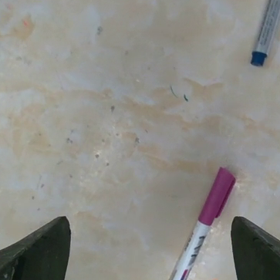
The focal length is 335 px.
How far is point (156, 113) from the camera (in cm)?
24.4
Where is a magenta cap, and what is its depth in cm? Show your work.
Position in the image: (216, 195)
Edges: (206, 225), (229, 171)
Apparent size = sqrt((229 - 206)^2 + (225 - 171)^2) = 59 px
True size ≈ 4.2 cm
Depth = focal length * true size / apparent size = 335 * 4.2 / 59 = 23.8 cm
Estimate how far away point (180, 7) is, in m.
0.234
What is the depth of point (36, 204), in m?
0.260
